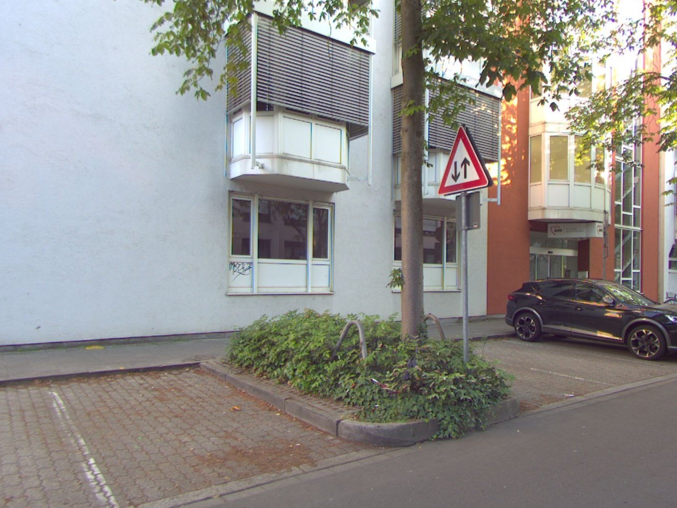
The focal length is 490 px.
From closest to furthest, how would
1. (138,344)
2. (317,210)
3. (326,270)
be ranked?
(138,344)
(326,270)
(317,210)

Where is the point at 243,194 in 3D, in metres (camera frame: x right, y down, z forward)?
(-2.08, -1.26, 10.87)

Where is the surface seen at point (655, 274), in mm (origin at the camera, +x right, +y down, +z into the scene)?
(15315, 948, 23481)

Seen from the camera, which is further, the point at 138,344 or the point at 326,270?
the point at 326,270

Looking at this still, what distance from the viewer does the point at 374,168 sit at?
1286 centimetres

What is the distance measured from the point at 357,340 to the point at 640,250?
2206 cm

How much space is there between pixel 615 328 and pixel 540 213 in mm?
7288

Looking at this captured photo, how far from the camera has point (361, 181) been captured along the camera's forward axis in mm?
12711

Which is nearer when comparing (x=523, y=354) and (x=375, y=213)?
(x=523, y=354)

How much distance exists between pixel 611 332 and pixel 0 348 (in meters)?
11.5

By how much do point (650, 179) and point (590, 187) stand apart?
28.7 ft

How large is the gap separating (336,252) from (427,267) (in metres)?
3.37

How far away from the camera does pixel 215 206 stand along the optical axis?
10360 mm

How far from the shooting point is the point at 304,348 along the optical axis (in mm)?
6265

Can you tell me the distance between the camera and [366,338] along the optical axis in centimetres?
597

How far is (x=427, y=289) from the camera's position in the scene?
553 inches

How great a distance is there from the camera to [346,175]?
36.6 feet

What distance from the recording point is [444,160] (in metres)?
5.97

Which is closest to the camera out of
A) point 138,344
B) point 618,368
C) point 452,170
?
point 452,170

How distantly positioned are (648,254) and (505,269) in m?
11.3

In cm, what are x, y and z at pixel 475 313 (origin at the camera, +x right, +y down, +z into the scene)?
(429, 179, 1533)

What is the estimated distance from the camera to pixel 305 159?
33.8 ft

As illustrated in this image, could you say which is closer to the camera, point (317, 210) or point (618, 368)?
point (618, 368)
